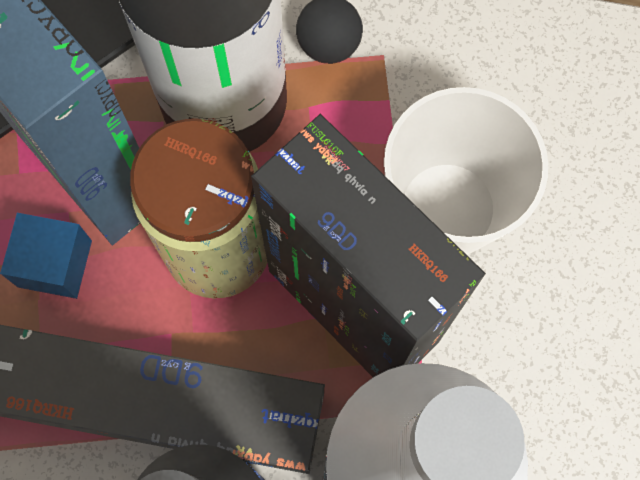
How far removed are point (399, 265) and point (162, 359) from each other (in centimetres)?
18.0

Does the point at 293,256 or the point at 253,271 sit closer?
the point at 293,256

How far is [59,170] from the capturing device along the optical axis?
1.588 feet

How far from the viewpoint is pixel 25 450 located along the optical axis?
23.10 inches

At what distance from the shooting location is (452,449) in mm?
289

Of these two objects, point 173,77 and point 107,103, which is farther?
point 173,77

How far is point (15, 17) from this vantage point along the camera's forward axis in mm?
443

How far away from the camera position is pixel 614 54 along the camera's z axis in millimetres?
649

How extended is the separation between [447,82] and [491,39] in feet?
0.13

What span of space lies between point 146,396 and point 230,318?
74 millimetres

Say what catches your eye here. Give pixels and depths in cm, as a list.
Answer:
- box (359, 250): 43.2 cm
- cup (468, 163): 61.6 cm

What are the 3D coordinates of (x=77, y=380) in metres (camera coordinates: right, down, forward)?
(-0.127, 0.073, 0.555)

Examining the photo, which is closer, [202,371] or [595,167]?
[202,371]

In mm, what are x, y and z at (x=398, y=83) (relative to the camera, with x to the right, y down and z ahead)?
(48, -95, 644)

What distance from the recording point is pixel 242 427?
1.802 feet

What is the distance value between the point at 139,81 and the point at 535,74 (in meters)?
0.24

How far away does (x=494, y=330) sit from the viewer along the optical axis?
605 mm

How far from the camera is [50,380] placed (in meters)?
0.56
